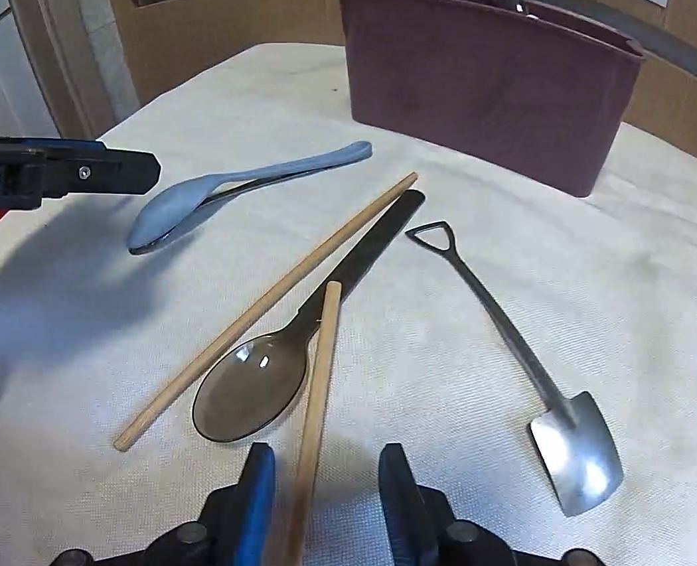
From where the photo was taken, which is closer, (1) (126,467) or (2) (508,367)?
(1) (126,467)

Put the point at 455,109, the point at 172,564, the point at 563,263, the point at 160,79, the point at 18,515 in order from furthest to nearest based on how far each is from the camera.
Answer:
1. the point at 160,79
2. the point at 455,109
3. the point at 563,263
4. the point at 18,515
5. the point at 172,564

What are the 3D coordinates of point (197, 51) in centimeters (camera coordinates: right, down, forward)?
(-22.6, -37.5, 54.0)

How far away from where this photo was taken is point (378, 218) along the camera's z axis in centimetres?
21.2

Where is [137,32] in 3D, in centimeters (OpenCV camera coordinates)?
(-35.6, -46.2, 55.5)

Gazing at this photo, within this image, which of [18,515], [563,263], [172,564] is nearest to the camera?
[172,564]

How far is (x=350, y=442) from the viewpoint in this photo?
0.133m

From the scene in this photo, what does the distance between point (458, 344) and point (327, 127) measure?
0.637ft

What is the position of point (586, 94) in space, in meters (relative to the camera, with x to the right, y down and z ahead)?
(0.130, -0.109, 0.181)

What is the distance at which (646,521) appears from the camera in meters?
0.101

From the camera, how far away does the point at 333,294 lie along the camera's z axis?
0.174 meters

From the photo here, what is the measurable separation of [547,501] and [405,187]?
17.5 cm

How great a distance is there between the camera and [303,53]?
0.421m

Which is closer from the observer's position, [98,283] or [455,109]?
[98,283]

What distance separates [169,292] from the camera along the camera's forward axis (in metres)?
0.183

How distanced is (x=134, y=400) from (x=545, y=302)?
18.4 cm

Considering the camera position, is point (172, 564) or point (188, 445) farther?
point (188, 445)

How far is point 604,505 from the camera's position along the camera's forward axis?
0.109 meters

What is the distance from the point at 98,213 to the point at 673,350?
339mm

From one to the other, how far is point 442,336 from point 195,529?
12.0 centimetres

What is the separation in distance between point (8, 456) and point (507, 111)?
320mm

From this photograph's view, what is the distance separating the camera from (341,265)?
0.615 feet

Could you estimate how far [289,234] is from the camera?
0.205 m
